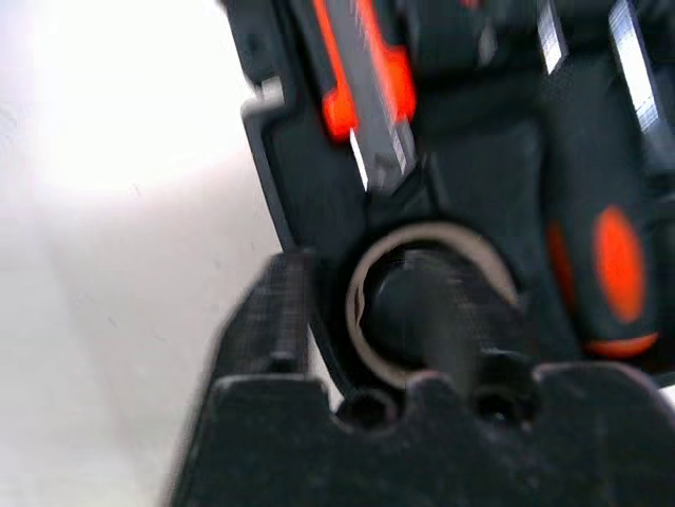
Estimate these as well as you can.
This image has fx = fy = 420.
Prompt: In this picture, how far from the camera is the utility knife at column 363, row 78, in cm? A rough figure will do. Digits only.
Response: 11

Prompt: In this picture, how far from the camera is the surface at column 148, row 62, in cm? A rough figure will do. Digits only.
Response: 14

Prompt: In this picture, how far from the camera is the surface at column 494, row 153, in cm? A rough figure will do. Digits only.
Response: 12

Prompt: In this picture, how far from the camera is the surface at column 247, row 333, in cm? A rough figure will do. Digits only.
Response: 7

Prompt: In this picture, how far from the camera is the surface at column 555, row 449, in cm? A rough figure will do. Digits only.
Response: 5

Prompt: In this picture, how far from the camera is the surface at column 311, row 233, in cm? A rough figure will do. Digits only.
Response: 13

